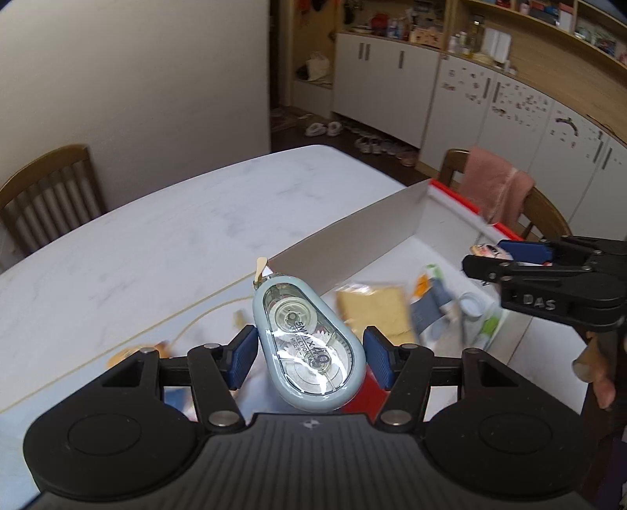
How far apart, point to point, are the spot at [185, 65] and the spot at [247, 223] in inches?
35.8

depth from camera for the spot at [185, 65]
In inches, please.
34.9

Camera-to-spot at [339, 306] range in inches?
13.2

What distance is the spot at [247, 223] from the camera at in inches?
18.1

For this image, is the spot at [296, 288] less than 4 in away from the camera?
no

depth from camera for the spot at [314, 114]
In inches, please.
105.8

